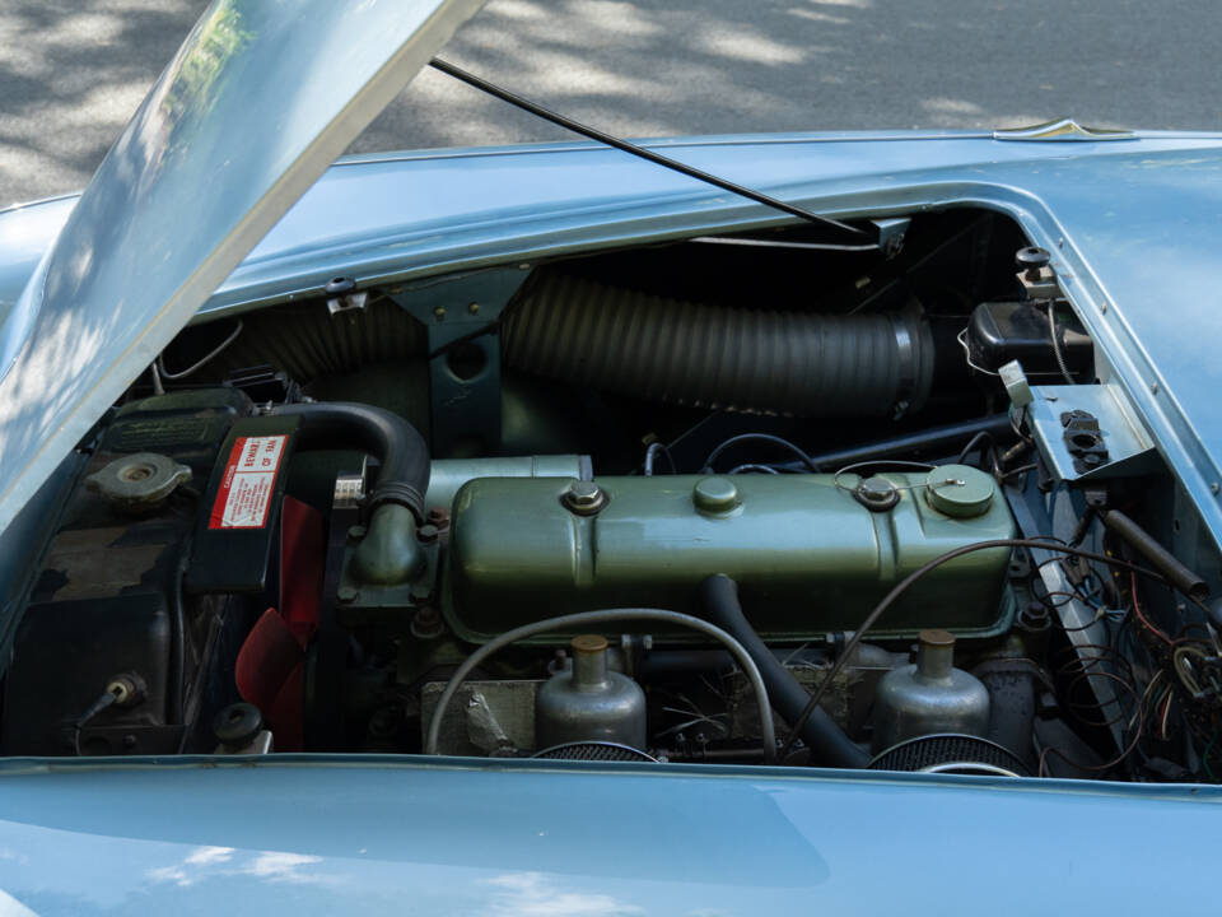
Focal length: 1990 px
How much distance separates the camera from the hood support rod at column 651, row 153?
a: 6.0 feet
b: 3.1 feet
c: 11.8 feet
d: 22.9 feet
a
How much distance separates the camera from the green valve cover at column 738, row 538?
a: 11.4 feet
b: 5.6 feet
b
How much distance separates the camera from the metal bracket at column 463, row 354?
a: 6.8 feet
b: 14.7 feet
c: 10.0 feet
a
